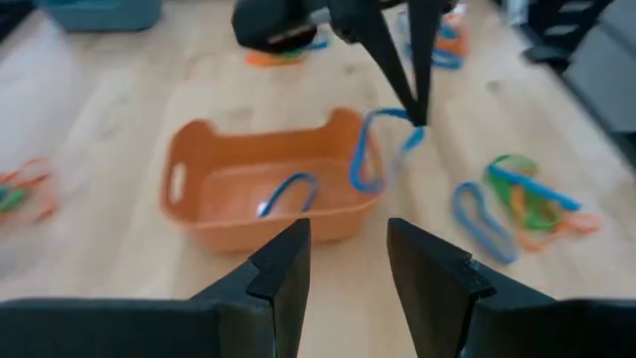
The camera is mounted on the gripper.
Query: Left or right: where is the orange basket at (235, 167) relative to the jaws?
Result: left
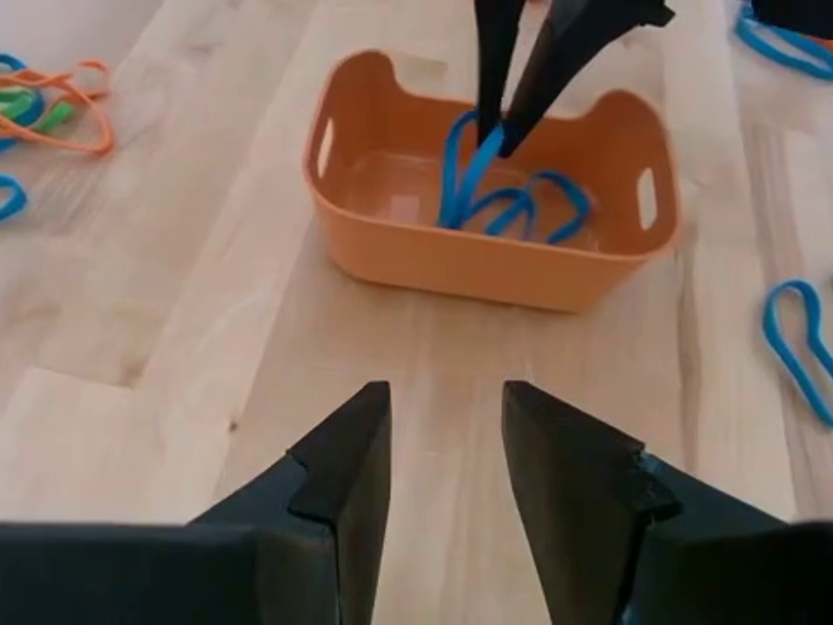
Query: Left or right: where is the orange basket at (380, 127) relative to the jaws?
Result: left
